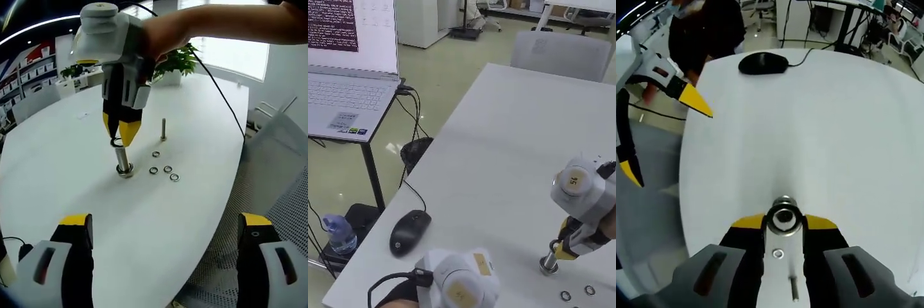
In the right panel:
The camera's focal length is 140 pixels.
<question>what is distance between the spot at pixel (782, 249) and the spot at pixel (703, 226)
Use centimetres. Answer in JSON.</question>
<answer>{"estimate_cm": 14.4}</answer>
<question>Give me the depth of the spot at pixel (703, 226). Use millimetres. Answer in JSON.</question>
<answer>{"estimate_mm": 199}</answer>
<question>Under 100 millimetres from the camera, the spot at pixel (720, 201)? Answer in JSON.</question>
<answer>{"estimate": false}</answer>
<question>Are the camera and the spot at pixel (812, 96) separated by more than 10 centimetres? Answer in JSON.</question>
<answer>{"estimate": true}</answer>
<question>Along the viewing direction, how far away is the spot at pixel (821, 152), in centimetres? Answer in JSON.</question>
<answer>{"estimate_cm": 20.9}</answer>
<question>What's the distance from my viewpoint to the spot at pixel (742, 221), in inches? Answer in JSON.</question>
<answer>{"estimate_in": 3.5}</answer>
